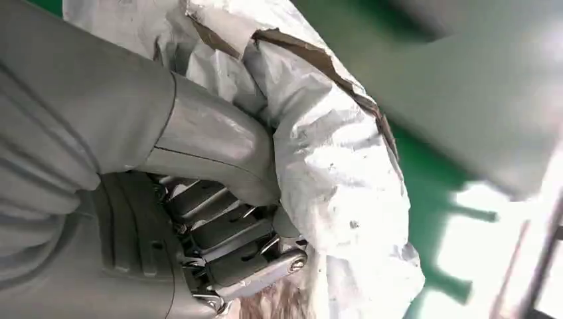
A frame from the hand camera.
closest between the point at <528, 106> and the point at <402, 24>	point at <402, 24>
distance from the point at <457, 141> to the point at <406, 111> (centimetres)	10.1
the point at <406, 111> distance from lens (centimetres)	32.6
est. distance the point at <463, 71> to the point at <400, 65> (centimetres)	10.0
